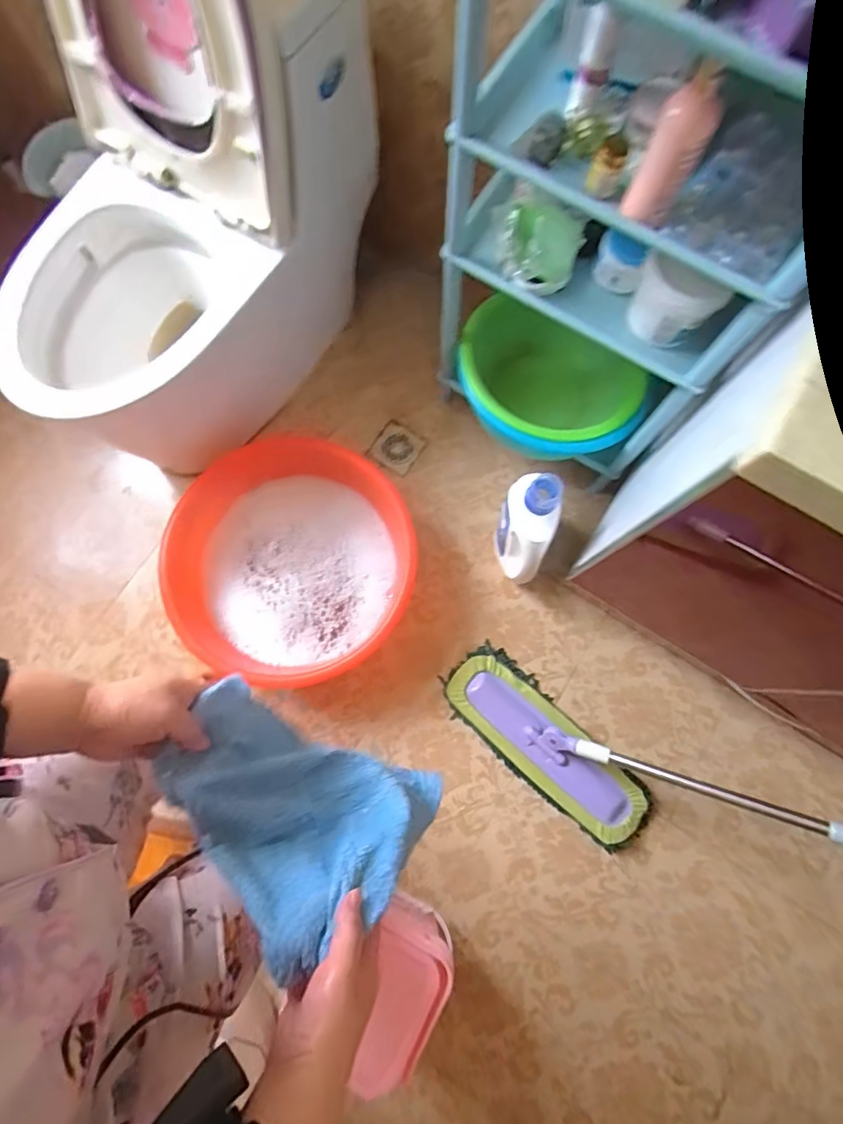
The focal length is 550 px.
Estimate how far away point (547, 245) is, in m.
0.805
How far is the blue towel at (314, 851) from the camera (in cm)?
50.6
